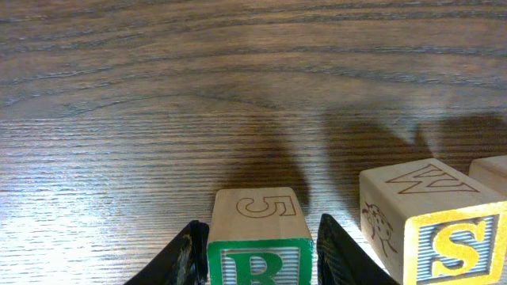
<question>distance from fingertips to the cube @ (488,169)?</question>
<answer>Around 91 millimetres, I'd say.</answer>
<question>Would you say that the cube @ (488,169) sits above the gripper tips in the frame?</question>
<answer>Yes.</answer>
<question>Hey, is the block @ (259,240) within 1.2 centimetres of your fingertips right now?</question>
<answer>No.</answer>
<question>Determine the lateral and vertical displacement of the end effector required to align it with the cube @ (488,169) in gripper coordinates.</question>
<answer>It's 87 millimetres right and 22 millimetres up in the gripper's frame.</answer>
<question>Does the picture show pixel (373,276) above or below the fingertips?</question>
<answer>Pixel (373,276) appears below the fingertips in the picture.</answer>
